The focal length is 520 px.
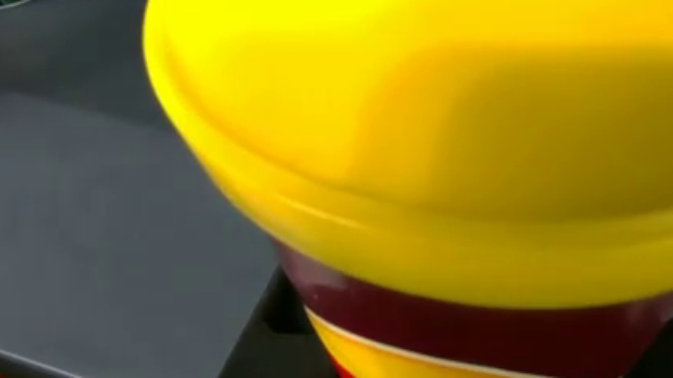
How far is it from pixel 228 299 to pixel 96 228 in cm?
8.0

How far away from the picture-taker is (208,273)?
0.255 metres

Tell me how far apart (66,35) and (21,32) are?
3.0 cm

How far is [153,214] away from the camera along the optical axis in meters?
0.276

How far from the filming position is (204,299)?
0.811 feet

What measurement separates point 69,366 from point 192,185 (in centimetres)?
9.8

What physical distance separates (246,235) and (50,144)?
0.421 feet

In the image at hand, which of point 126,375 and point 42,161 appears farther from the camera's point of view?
point 42,161

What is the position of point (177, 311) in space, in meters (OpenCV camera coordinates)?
(-0.070, 0.055, 0.245)

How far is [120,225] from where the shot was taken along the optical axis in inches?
10.78

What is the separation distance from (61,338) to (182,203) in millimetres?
79

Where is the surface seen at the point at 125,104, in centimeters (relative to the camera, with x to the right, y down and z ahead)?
(-12.0, -4.8, 32.1)

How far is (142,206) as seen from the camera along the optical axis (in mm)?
279

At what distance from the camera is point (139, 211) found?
0.277 metres

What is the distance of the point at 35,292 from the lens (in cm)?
25.7

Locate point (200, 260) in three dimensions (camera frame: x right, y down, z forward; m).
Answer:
(-0.063, 0.034, 0.259)

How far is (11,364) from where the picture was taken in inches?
9.52

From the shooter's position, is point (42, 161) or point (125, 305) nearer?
point (125, 305)

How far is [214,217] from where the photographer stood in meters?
0.272
